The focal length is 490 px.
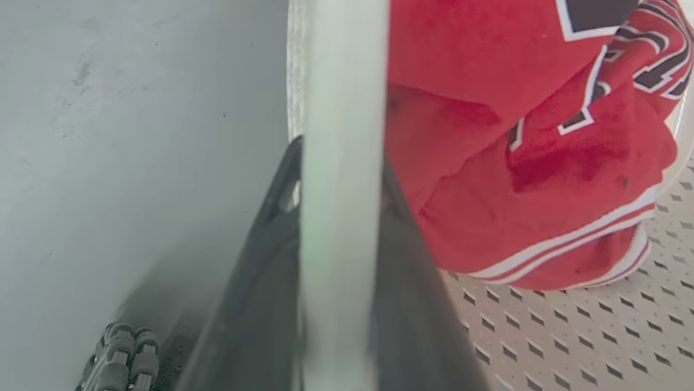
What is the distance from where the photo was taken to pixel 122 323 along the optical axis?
47.0cm

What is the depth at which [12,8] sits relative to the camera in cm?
37.1

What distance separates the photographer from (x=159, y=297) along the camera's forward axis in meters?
0.486

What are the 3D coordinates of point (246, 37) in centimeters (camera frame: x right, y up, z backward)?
(-8.8, 13.7, -41.0)

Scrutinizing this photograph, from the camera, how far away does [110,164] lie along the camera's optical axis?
0.428 m

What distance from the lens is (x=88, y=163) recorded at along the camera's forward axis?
42.4cm

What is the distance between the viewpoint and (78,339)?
482mm

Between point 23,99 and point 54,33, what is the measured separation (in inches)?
2.43

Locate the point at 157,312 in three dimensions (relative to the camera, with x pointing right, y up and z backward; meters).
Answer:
(-0.181, -0.111, -0.490)

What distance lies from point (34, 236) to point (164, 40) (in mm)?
210

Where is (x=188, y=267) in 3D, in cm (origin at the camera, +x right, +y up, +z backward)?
(-15.1, -6.8, -48.2)

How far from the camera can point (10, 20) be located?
0.374m

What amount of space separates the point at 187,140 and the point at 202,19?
10.8 cm

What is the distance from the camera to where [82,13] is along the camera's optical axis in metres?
0.380

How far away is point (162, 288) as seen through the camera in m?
0.483
